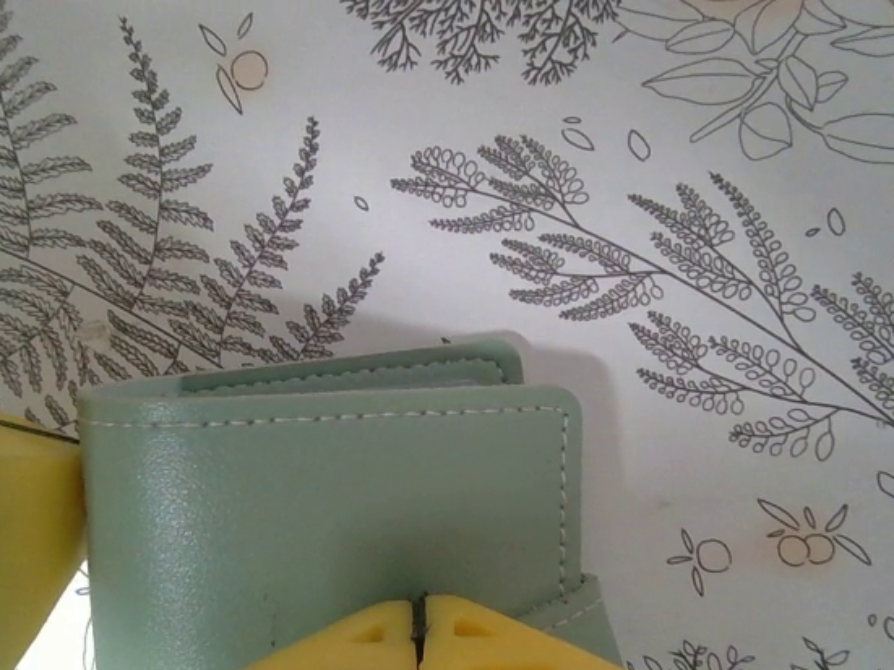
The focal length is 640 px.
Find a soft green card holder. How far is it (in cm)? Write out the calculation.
Position in the image: (268, 502)
Endpoints: (91, 583), (578, 508)
Span in pixels = √((578 − 91)² + (583 − 508)²) = 493 px
True span ≈ 7.3 cm
Depth = focal length × true span ÷ span in pixels = 640 × 7.3 ÷ 493 = 9.5 cm
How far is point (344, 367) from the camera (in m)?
0.11
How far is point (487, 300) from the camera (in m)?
0.11
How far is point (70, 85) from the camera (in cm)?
12.2
